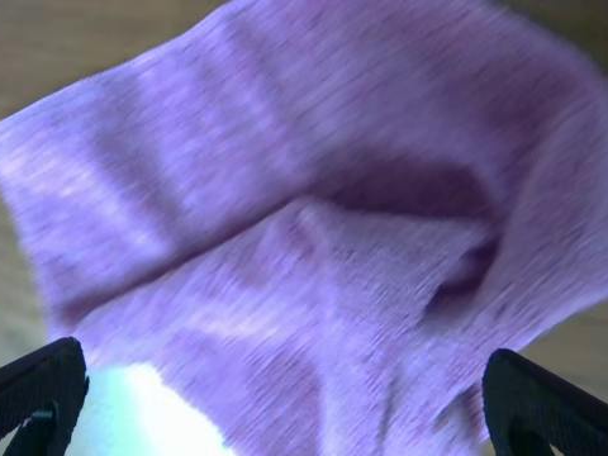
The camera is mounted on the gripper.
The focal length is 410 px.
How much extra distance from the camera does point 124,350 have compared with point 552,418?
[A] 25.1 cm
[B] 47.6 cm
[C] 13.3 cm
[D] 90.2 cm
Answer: C
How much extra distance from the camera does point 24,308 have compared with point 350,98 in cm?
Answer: 2.7 cm
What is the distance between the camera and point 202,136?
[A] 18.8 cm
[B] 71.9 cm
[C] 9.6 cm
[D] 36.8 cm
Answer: A
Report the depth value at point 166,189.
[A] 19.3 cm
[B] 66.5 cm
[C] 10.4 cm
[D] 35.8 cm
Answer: A
